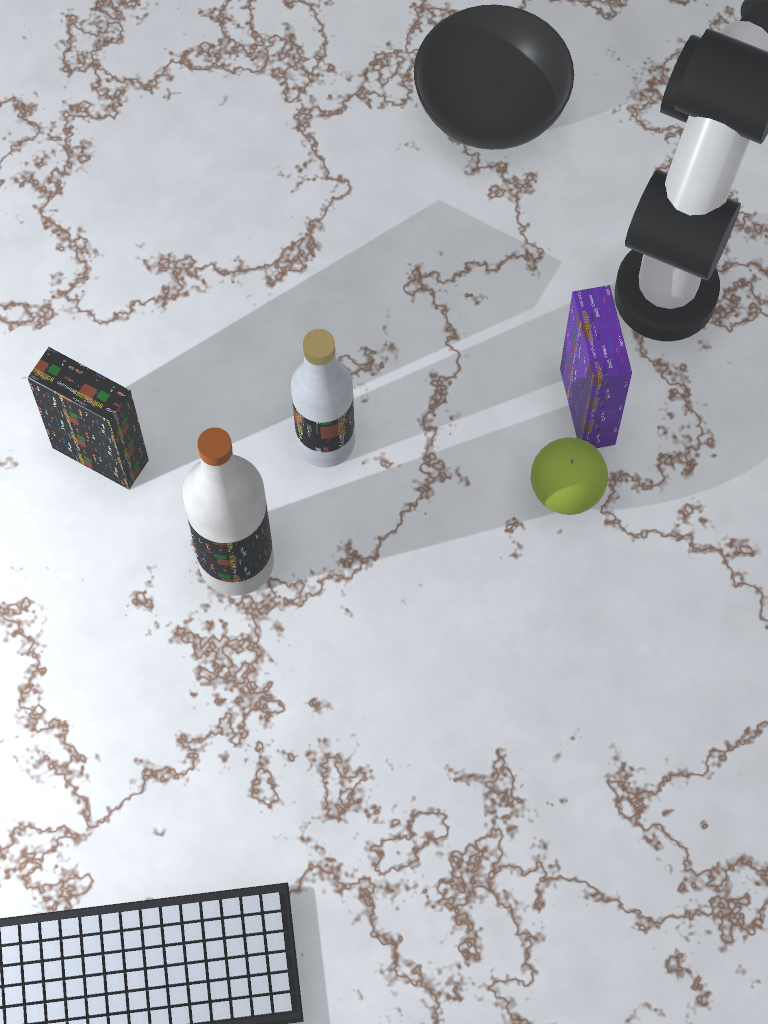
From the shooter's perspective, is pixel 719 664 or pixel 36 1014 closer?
pixel 36 1014

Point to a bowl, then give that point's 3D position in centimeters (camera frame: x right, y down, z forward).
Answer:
[493,76], at (11.9, -47.5, 249.6)

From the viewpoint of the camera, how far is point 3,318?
239.6 cm

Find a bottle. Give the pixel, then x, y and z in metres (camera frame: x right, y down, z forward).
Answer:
(323, 403), at (-0.058, -0.104, 2.195)

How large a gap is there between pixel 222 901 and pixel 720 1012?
0.477 meters

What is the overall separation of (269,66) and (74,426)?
0.518m

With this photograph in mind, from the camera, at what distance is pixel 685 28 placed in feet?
8.273

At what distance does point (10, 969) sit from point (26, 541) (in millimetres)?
433

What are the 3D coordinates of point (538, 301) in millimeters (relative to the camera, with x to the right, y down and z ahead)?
(162, -221, 2401)

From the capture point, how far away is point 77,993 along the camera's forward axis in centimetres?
212.5

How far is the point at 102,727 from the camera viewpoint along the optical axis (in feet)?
7.333

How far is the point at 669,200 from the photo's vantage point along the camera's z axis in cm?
222.0

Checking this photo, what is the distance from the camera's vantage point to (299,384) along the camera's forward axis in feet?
7.197

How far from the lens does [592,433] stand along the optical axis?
230.0 cm

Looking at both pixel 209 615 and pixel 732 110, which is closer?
pixel 732 110

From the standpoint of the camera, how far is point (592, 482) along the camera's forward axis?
7.412 feet

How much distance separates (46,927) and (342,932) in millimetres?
278

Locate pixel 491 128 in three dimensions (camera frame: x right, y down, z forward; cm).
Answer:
(11.6, -41.5, 247.2)
